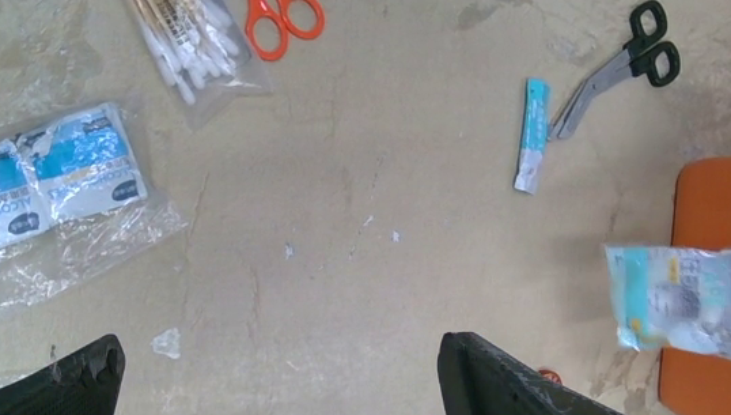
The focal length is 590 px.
Let me know the depth of the spot at pixel (184, 323). In metres, please. Tell me briefly. Answer: 0.311 m, roughly.
Depth of the spot at pixel (163, 192) from the viewer in metres? Tell me briefly. Answer: Somewhere near 0.300 m.
Roughly how much farther back than the spot at pixel (385, 101) is the spot at pixel (561, 354) in metres? Tell me briefly. Answer: by 0.072 m
Depth reading at the spot at pixel (324, 324) in metres? Answer in a sentence. Answer: The depth is 0.349 m.
Estimate the real-world distance between the spot at pixel (324, 324) and the spot at pixel (163, 192). In metres, please. Tell me briefly. Answer: Around 0.123 m.
